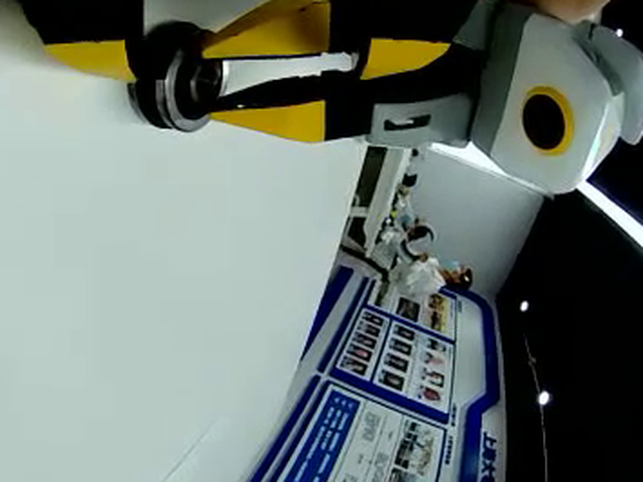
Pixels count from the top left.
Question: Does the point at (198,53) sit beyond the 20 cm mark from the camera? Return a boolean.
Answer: False

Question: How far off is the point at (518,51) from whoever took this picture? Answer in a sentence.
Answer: It's about 12.2 cm away.

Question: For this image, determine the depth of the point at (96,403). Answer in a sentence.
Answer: The depth is 16.8 cm.

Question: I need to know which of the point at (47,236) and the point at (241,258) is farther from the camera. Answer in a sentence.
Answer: The point at (241,258) sits farther back.

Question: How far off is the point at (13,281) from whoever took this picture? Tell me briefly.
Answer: Maybe 9.7 cm.

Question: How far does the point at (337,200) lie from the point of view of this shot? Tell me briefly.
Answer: Roughly 62.5 cm from the viewpoint.

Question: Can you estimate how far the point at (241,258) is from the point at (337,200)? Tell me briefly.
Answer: Around 34.4 cm.

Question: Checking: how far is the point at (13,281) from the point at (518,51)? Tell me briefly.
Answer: About 20.2 cm apart.

